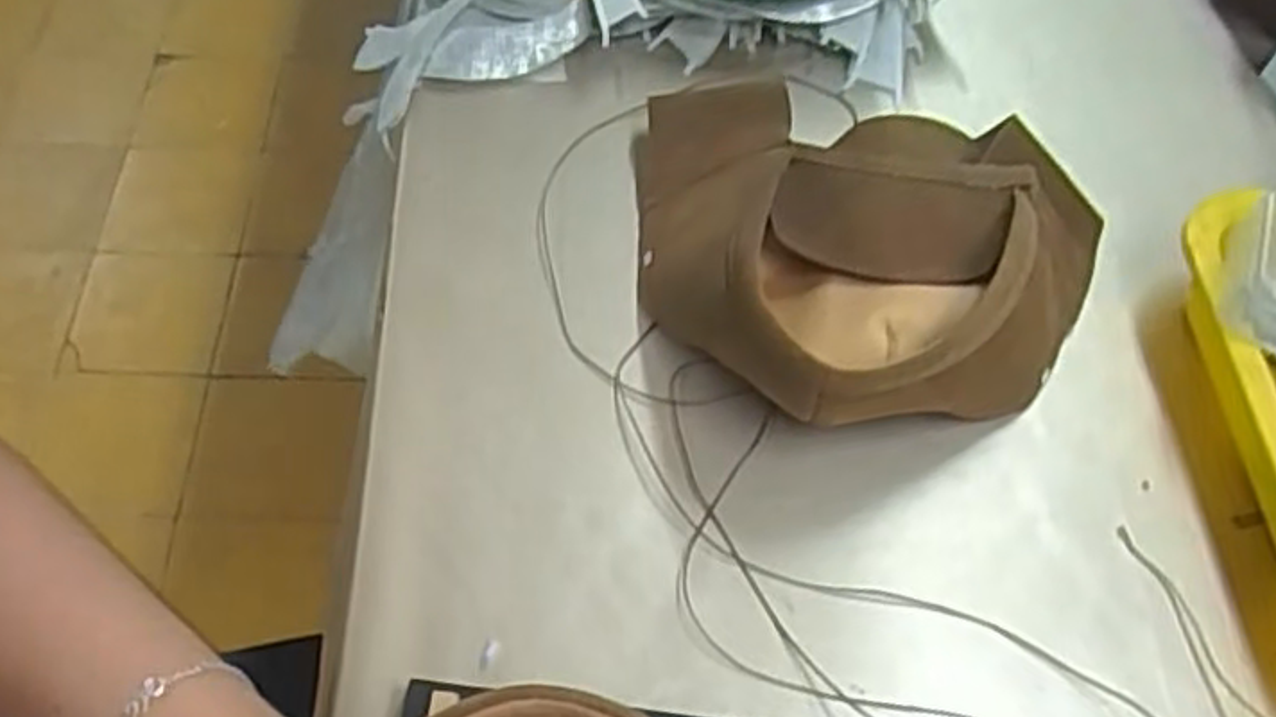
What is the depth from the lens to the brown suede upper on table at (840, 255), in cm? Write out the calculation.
Edges: (638, 246), (1100, 246)
Real size across the line of sight: about 20.7 cm
Size in pixels = 1100 - 638 = 462 px
Focal length: about 1090 px
Distance = focal length * real size / size in pixels = 1090 * 20.7 / 462 = 48.8 cm
